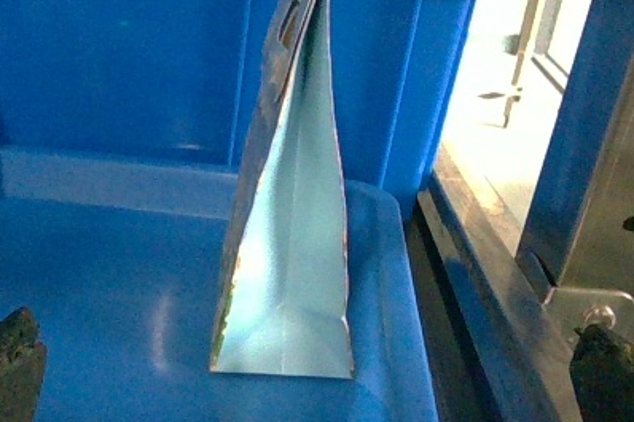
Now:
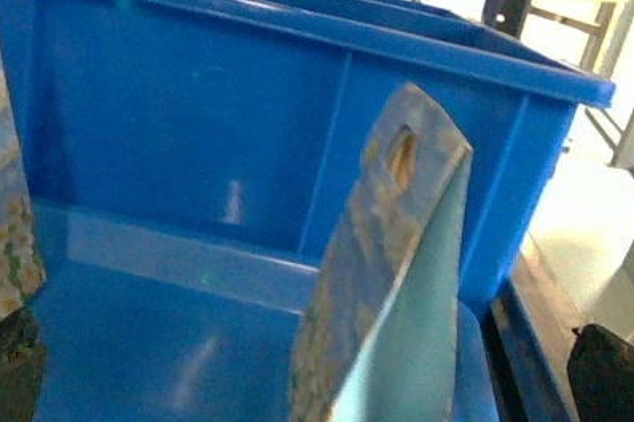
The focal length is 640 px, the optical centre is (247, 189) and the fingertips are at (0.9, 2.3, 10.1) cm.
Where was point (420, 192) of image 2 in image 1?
[296, 36]
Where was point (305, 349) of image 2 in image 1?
[229, 233]
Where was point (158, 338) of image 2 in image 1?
[99, 252]
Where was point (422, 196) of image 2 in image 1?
[296, 37]
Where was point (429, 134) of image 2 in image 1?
out of view
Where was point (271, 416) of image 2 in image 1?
[207, 300]
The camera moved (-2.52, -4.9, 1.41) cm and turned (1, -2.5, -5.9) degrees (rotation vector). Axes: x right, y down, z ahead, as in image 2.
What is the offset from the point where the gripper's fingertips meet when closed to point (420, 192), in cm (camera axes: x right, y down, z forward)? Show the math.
In image 1: (296, 36)
Lens distortion: small
With the camera's turn undone = (296, 36) rotated by (-1, 2.5, 5.9) degrees = (339, 54)
Parallax in y = 54 - 192 = -138 px
Pixels from centre = 54 - 189 = -135 px
Depth = (focal length * move down - pixels from centre * move ahead) / parallax = (640 * (-4.9) - (-135) * 1.41) / (-138) = (-3136 - (-190.35)) / (-138) = -2945.65 / (-138) = 21.3 cm
Right of the camera = (x - centre x) * depth / focal length = (420 - 247) * 21.3 / 640 = 5.8 cm
Down from the camera = (y - centre y) * depth / focal length = (192 - 189) * 21.3 / 640 = 0.1 cm
Offset = (right, down, depth) - fingertips = (5.8, 0.1, 21.3) - (0.9, 2.3, 10.1) = (4.9, -2.2, 11.2) cm
Between the fingers? no
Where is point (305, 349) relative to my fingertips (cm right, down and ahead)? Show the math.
In image 1: (229, 233)
Lens distortion: small
With the camera's turn undone = (229, 233) rotated by (-1, 2.5, 5.9) degrees = (252, 244)
Parallax in y = 244 - 349 = -105 px
Pixels from centre = 244 - 189 = 55 px
Depth = (focal length * move down - pixels from centre * move ahead) / parallax = (640 * (-4.9) - 55 * 1.41) / (-105) = (-3136 - 77.55) / (-105) = -3213.55 / (-105) = 30.6 cm
Right of the camera = (x - centre x) * depth / focal length = (305 - 247) * 30.6 / 640 = 2.8 cm
Down from the camera = (y - centre y) * depth / focal length = (349 - 189) * 30.6 / 640 = 7.7 cm
Offset = (right, down, depth) - fingertips = (2.8, 7.7, 30.6) - (0.9, 2.3, 10.1) = (1.9, 5.4, 20.5) cm
Between the fingers? no
